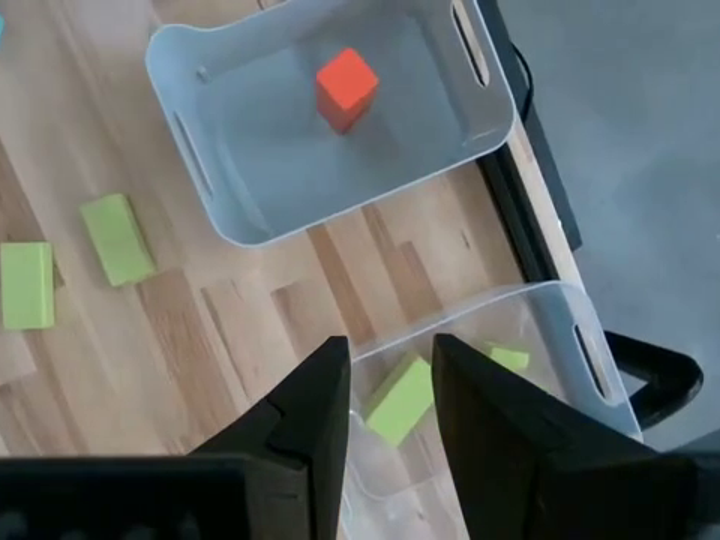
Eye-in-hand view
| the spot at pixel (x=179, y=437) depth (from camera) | 14.5 in. |
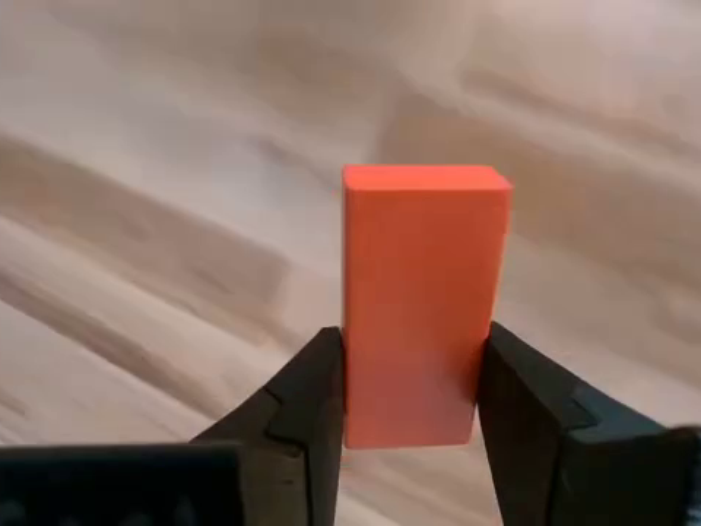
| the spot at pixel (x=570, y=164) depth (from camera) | 6.8 in. |
